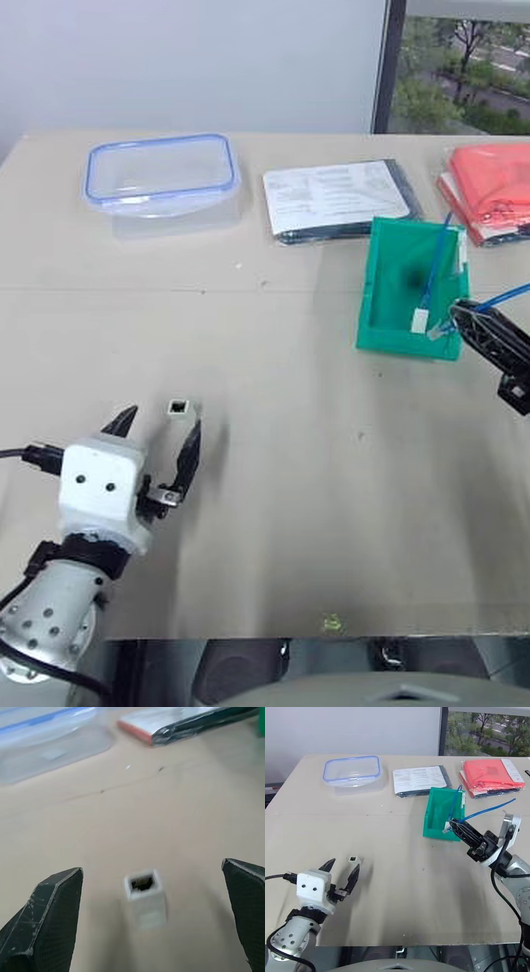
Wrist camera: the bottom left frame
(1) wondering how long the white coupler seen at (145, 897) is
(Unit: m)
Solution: Best guess, 0.030 metres.
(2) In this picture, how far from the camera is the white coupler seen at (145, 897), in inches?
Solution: 4.8 inches from the camera.
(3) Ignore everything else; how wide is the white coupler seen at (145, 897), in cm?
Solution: Around 1.8 centimetres across.
